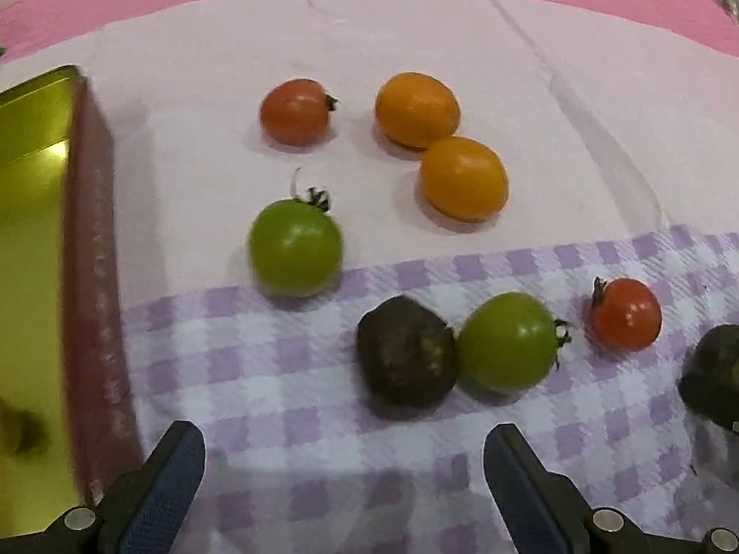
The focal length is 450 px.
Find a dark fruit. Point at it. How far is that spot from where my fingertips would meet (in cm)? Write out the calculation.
Where the fingertips would meet: pixel (340, 422), depth: about 13.1 cm
Dark fruit: pixel (406, 351), depth: about 13.9 cm
Forward = object depth - fingertip depth = 13.9 - 13.1 = 0.8 cm
Right of the fingertips: about 2.1 cm
Down from the fingertips: about -2.0 cm
Distance = sqrt(forward^2 + right^2 + down^2) = sqrt(0.8^2 + 2.1^2 + (-2.0)^2) = 3.0 cm
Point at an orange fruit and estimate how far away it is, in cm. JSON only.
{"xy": [419, 111], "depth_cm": 18.4}
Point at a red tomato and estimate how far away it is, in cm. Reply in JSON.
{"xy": [625, 309], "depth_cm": 15.1}
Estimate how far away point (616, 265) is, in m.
0.186
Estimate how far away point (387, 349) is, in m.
0.138
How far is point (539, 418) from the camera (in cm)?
15.7
